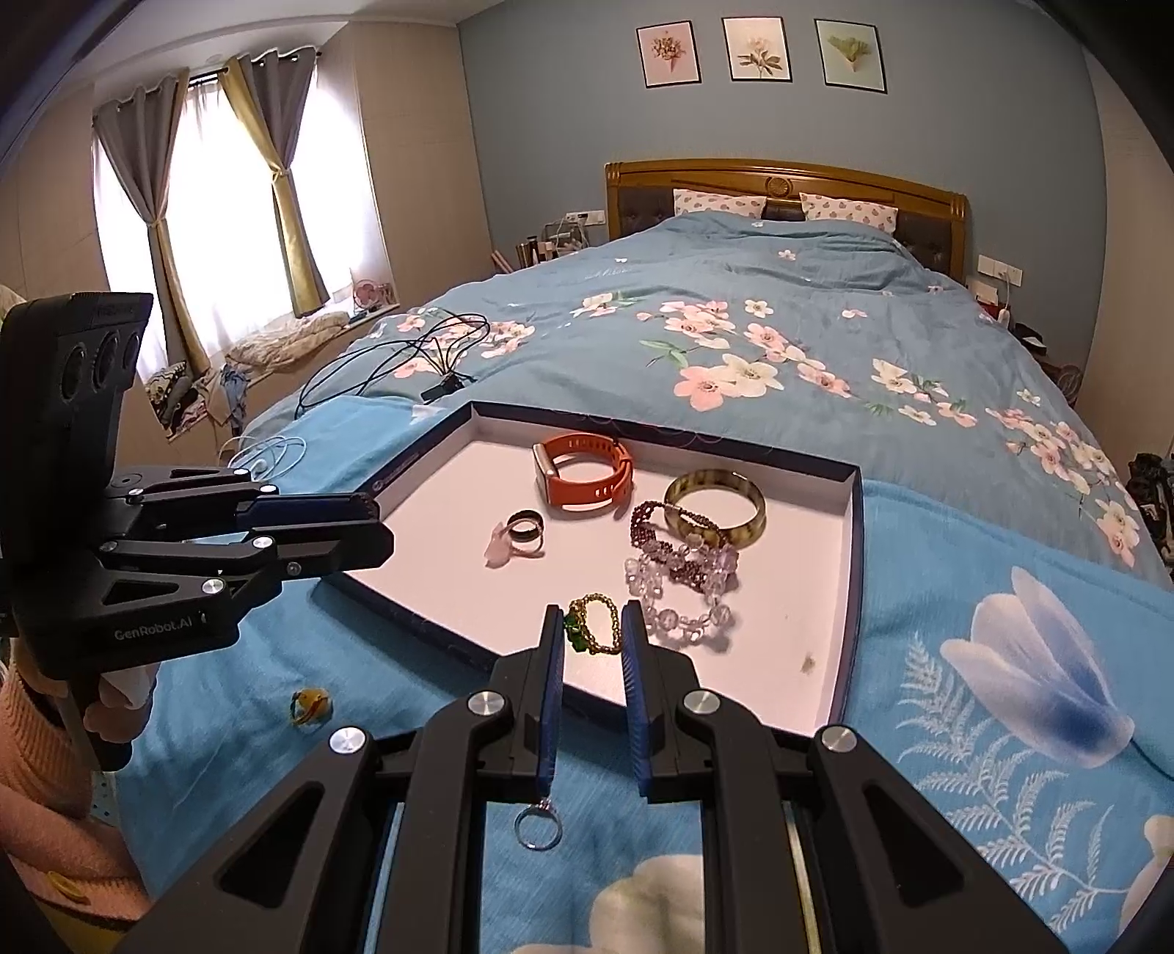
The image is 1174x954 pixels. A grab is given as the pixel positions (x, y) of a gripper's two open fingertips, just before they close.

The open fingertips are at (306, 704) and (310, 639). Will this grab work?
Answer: No

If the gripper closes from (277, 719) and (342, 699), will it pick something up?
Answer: No

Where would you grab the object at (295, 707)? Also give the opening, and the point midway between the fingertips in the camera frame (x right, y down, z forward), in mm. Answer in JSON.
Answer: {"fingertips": [[299, 682], [324, 738]], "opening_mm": 41, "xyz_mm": [-141, 102, 180]}

